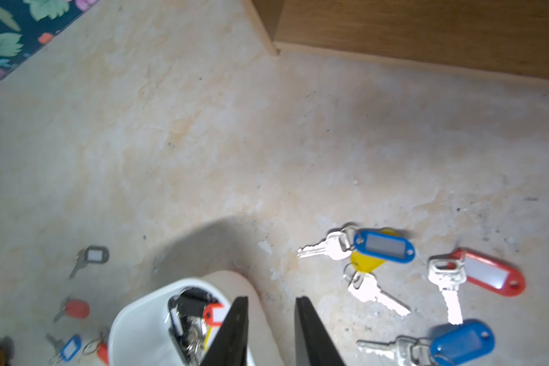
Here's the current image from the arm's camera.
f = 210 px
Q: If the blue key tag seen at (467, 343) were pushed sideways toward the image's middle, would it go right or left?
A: left
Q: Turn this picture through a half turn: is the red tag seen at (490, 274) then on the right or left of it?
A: left
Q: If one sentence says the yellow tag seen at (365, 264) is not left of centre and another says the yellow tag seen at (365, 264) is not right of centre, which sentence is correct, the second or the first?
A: the first
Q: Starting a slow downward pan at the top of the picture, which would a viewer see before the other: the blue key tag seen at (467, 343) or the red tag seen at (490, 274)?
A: the red tag
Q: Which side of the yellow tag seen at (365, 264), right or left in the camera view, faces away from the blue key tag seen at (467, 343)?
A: left
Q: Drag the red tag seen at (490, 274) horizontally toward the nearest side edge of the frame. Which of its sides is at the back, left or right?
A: left
